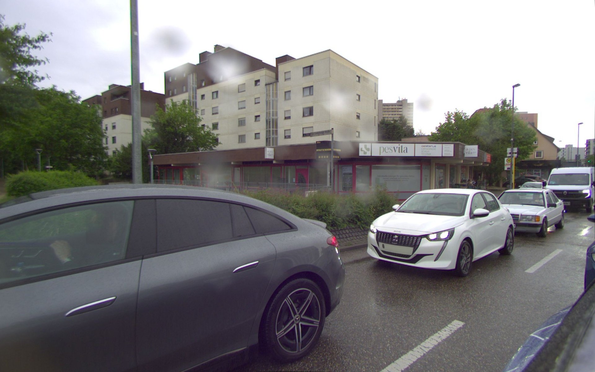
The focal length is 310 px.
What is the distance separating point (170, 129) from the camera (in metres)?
38.5

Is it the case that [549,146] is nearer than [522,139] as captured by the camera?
No

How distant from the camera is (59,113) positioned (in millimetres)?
34170

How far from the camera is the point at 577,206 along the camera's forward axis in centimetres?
1656

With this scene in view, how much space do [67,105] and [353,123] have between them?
36216 mm

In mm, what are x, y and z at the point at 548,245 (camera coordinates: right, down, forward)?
(6442, 1517, 7768)

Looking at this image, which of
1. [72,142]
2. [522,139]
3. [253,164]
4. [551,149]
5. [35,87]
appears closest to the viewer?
[35,87]

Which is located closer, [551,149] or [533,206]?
[533,206]

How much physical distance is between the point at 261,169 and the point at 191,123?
17.5 meters

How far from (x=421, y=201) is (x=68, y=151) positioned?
47.6 m

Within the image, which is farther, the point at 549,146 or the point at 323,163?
the point at 549,146

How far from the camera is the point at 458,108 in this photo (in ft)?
146

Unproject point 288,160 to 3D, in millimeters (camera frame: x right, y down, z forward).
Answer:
(-382, -1717, 25076)

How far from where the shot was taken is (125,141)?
59887 millimetres

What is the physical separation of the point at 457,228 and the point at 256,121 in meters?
45.8

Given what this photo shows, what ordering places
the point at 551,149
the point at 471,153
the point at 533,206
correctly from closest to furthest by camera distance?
the point at 533,206 → the point at 471,153 → the point at 551,149

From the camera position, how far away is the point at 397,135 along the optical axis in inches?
2602

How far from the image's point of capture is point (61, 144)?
34.7 m

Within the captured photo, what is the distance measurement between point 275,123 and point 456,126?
1043 inches

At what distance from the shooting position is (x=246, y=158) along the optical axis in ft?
87.0

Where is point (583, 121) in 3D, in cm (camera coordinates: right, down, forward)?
(4611, -940, 4890)

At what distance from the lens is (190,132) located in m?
45.0

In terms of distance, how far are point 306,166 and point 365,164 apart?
285 inches
